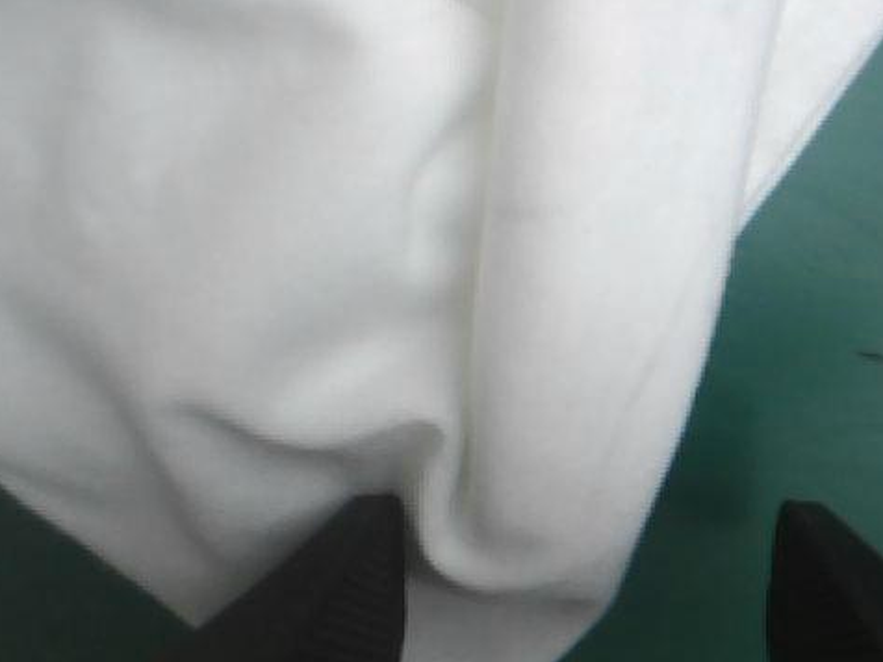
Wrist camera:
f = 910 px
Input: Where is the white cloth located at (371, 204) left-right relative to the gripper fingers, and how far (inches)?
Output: 1.0 in to the left
